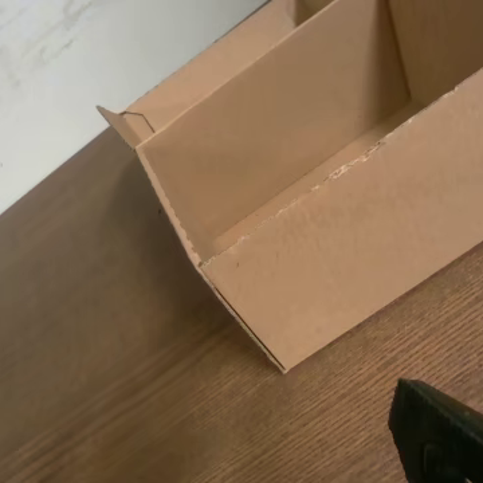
To line up with the box seen at 373,125, the gripper must shift right.
In the camera picture, the jaws need to travel toward the box seen at 373,125 by going up.
